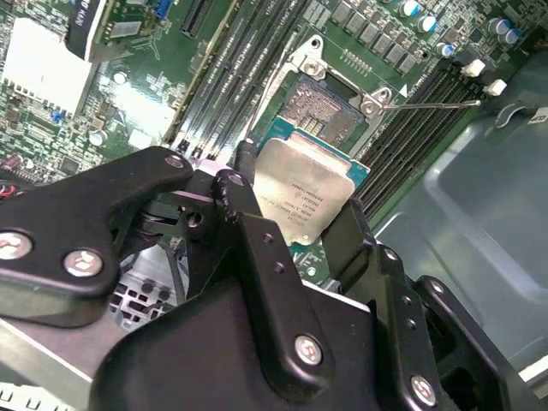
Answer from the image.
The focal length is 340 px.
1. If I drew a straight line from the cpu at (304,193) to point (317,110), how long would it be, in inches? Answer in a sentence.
They're about 4.0 in apart.
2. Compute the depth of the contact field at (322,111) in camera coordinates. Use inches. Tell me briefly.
8.9 in.
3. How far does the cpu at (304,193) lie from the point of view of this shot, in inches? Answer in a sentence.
The depth is 5.6 in.
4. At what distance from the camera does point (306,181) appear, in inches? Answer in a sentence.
It's roughly 5.5 in from the lens.
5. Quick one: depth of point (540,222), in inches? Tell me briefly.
Roughly 6.3 in from the viewpoint.
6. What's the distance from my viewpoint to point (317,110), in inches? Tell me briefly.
Looks like 8.9 in.
